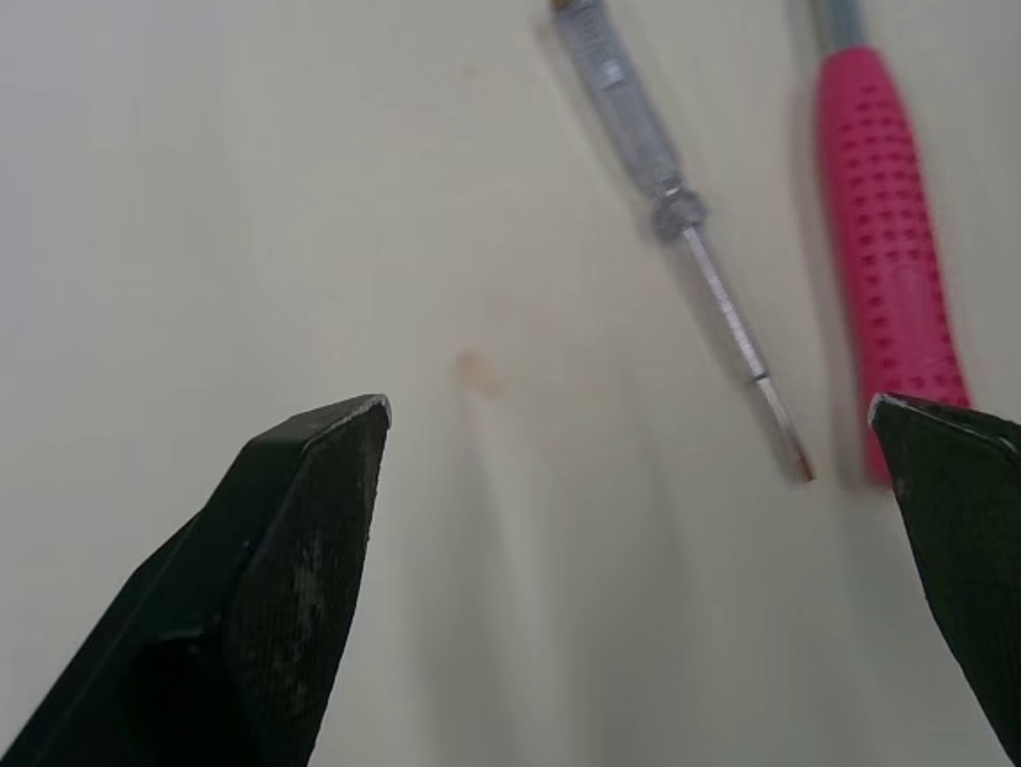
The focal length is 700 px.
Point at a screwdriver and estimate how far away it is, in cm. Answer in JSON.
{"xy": [635, 129], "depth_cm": 16.6}
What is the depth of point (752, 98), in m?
0.176
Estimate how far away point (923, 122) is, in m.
0.175
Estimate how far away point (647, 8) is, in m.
0.182
